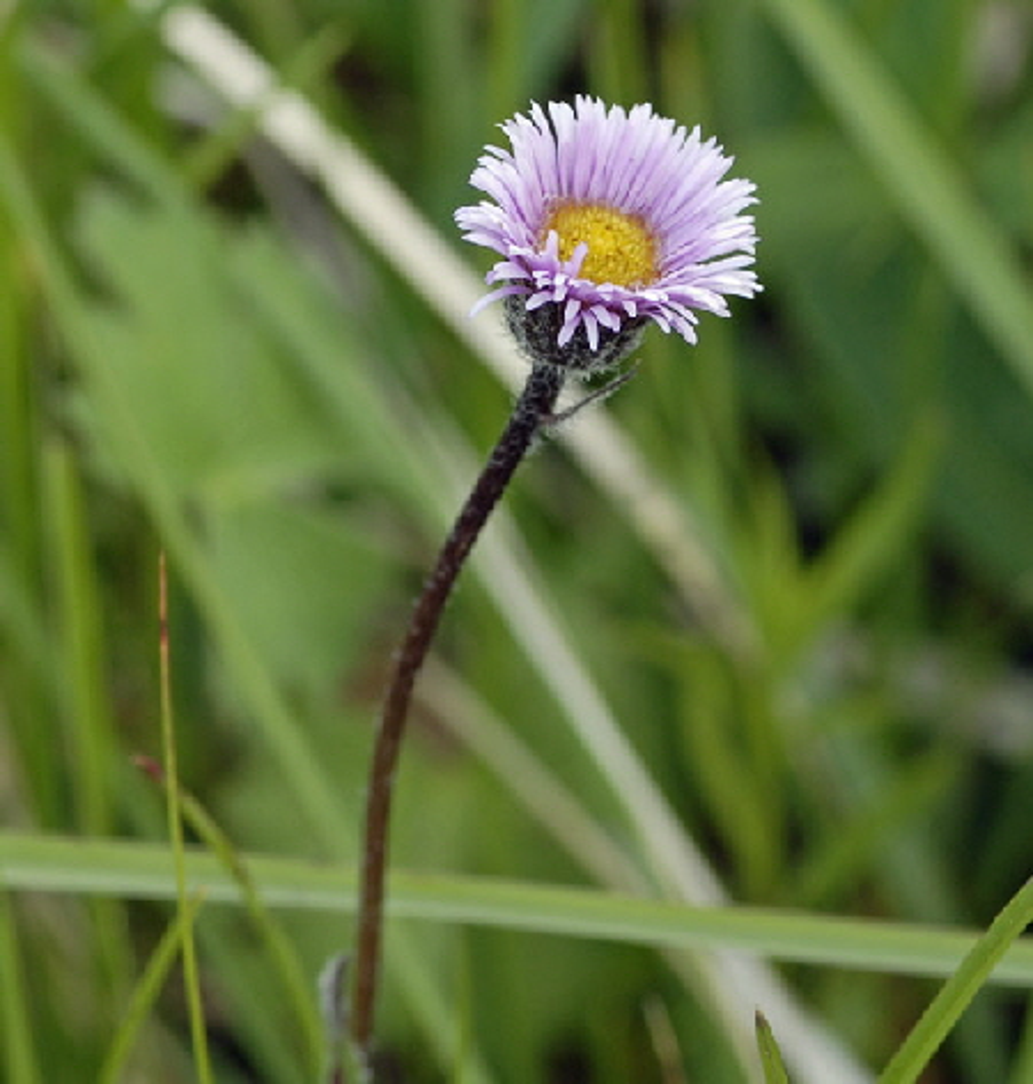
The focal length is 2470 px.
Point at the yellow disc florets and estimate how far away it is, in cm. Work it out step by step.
Location: (607, 244)
Edges: (552, 214), (657, 272)
Size in the image = √((657 - 552)² + (272 - 214)²) = 120 px
Actual size ≈ 1.0 cm
Distance = focal length × actual size / size in the image = 2470 × 1.0 / 120 = 20.6 cm
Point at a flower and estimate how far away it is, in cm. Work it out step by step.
Location: (609, 228)
Edges: (457, 212), (754, 246)
Size in the image = √((754 - 457)² + (246 - 212)²) = 299 px
Actual size ≈ 2.5 cm
Distance = focal length × actual size / size in the image = 2470 × 2.5 / 299 = 20.7 cm
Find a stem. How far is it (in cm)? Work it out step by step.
Location: (412, 662)
Edges: (363, 1062), (536, 366)
Size in the image = √((536 - 363)² + (1062 - 366)²) = 717 px
Actual size ≈ 5.9 cm
Distance = focal length × actual size / size in the image = 2470 × 5.9 / 717 = 20.3 cm
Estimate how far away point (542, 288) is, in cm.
19.0
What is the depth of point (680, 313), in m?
0.192
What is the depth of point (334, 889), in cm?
24.6
